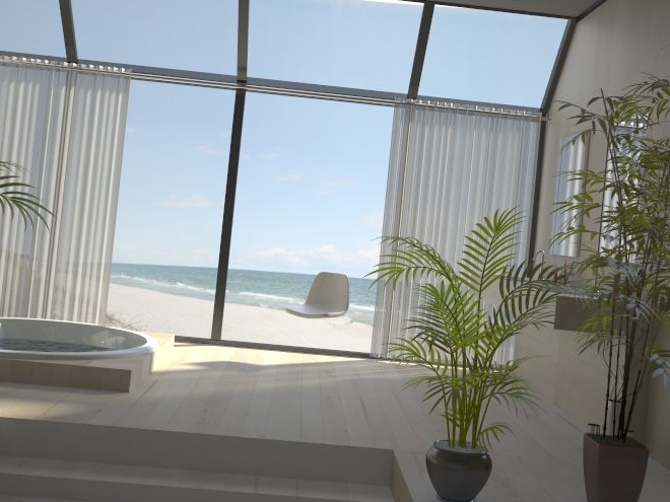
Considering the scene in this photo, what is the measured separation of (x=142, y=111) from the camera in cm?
1689

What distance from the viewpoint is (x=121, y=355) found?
539 centimetres

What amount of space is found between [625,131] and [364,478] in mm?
2654

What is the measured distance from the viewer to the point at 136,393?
5008 mm

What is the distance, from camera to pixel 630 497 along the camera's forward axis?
3.55 m

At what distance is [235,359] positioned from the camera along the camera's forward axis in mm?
6562

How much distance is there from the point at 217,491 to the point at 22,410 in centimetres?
110

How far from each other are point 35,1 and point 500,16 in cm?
859

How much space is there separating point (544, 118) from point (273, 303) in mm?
10977

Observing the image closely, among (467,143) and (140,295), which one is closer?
(467,143)

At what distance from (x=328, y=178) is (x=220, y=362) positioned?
1133 cm

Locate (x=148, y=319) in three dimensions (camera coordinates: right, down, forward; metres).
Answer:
(-3.51, 1.29, 17.13)

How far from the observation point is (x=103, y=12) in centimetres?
1649

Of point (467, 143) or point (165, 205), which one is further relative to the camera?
point (165, 205)

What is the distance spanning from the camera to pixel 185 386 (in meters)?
5.34

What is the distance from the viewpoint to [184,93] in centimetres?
1710

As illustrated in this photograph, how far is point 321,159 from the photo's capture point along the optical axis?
17.5m

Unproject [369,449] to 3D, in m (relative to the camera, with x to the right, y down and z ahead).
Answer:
(0.16, 0.93, 4.26)

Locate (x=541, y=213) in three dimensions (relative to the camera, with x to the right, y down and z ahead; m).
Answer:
(1.65, -0.30, 7.14)

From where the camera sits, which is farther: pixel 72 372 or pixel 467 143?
pixel 467 143

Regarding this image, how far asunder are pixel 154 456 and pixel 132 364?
107 cm

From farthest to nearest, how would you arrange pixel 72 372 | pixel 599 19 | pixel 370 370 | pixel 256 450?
pixel 370 370
pixel 599 19
pixel 72 372
pixel 256 450

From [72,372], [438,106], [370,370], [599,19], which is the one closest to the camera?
[72,372]
